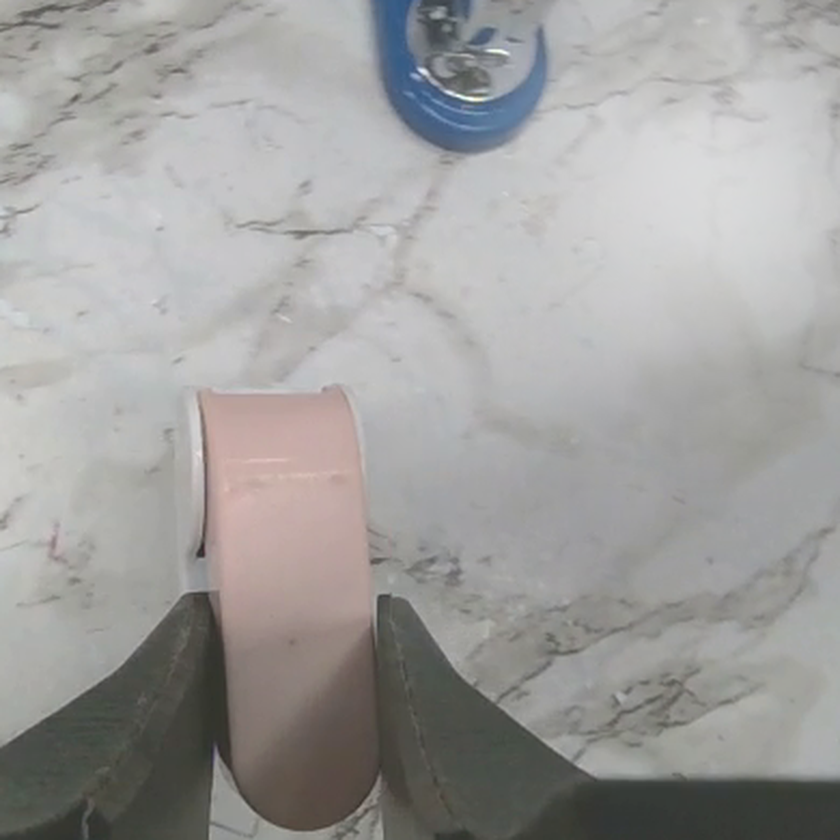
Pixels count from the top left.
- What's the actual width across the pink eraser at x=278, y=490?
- Probably around 2.3cm.
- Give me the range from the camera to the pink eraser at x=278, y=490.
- I'd estimate 13.4cm.
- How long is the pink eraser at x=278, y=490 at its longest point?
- Around 6.4cm, longest side.
